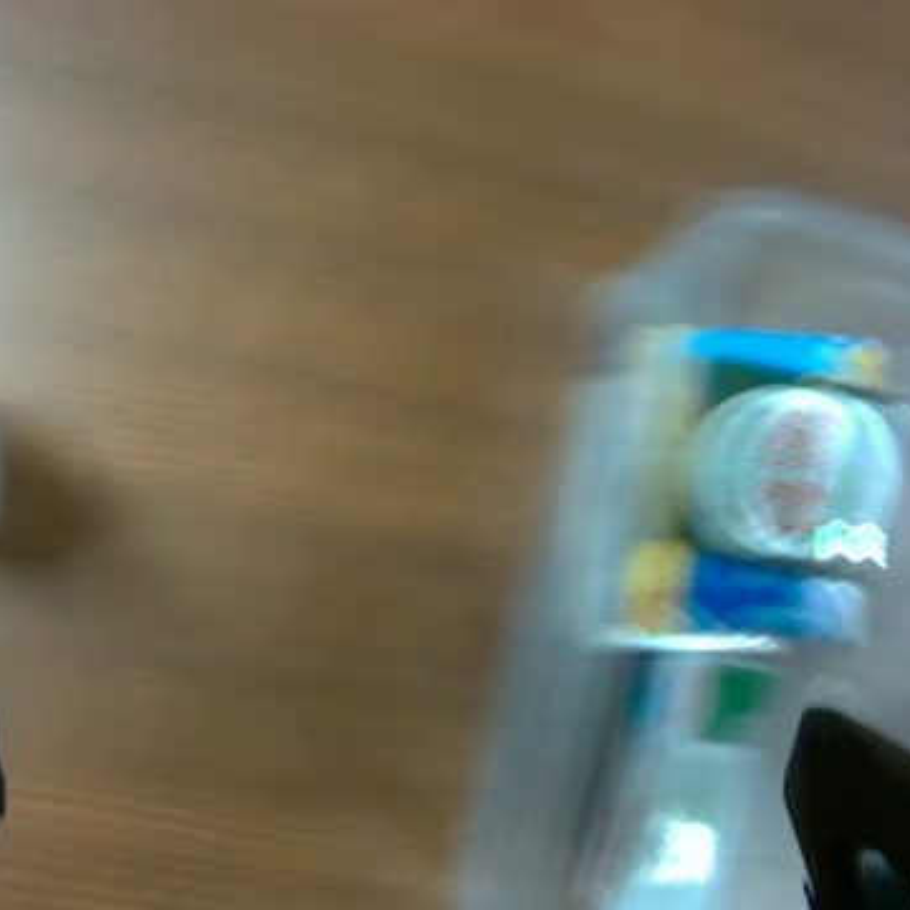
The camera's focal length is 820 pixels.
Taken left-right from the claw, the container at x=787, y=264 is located 17.5 cm to the right.
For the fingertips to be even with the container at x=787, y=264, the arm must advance 30.3 cm.
